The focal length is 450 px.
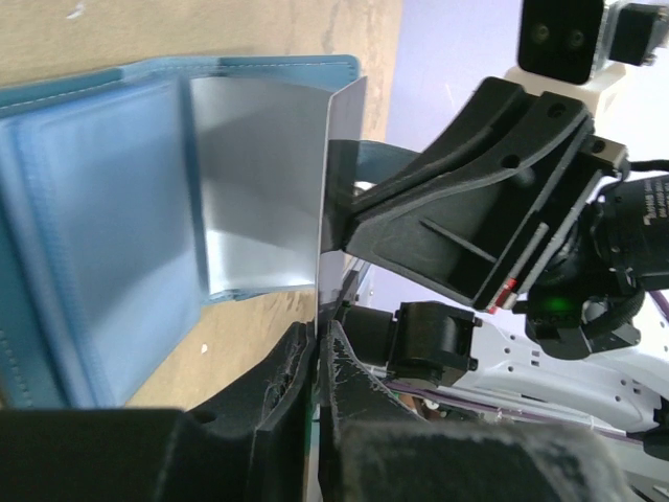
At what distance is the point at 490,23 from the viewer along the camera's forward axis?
61.9cm

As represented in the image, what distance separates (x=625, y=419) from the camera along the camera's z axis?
441mm

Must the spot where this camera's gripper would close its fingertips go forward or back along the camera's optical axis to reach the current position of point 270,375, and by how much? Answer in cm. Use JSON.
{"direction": "back", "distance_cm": 5.4}

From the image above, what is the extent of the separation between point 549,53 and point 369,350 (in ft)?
1.112

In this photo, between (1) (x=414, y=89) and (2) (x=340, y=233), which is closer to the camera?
(2) (x=340, y=233)

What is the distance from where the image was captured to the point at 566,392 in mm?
444

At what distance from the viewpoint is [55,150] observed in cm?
10.7

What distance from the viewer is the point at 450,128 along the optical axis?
211 millimetres

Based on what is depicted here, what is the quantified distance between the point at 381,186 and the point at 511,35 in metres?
0.565

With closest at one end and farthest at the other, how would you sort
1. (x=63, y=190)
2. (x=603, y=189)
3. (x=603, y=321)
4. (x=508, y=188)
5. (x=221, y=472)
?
(x=221, y=472), (x=63, y=190), (x=508, y=188), (x=603, y=189), (x=603, y=321)

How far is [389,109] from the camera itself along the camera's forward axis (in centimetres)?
68.8

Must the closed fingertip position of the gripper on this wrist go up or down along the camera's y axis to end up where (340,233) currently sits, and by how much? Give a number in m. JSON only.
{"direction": "up", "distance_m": 0.032}

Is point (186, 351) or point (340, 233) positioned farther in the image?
point (186, 351)

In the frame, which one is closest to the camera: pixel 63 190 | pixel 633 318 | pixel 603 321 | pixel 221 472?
pixel 221 472

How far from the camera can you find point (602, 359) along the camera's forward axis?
1.138ft

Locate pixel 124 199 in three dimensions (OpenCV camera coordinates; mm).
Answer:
(-62, -15, 133)

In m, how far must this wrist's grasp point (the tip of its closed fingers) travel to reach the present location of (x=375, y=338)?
0.343

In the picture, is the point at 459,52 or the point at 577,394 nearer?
the point at 577,394

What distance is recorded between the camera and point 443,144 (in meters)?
0.202

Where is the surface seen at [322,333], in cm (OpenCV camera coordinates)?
(-0.3, 2.3, 12.8)

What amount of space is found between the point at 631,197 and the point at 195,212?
0.739ft

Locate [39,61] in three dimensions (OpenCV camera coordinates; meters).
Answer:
(-0.070, -0.045, 0.107)

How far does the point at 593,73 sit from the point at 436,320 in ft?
0.993

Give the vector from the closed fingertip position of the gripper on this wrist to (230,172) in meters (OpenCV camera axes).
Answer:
(-0.034, -0.056, 0.024)

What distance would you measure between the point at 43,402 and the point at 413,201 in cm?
13.5

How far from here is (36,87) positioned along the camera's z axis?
10.7 centimetres

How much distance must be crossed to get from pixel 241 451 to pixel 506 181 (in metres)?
0.181
